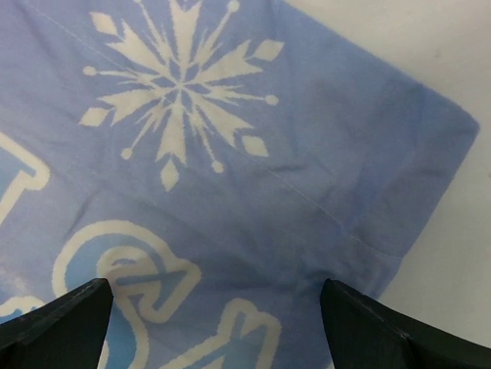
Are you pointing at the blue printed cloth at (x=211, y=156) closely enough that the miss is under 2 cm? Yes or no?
no
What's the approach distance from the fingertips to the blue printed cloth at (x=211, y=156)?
I'd say 1.3 in.
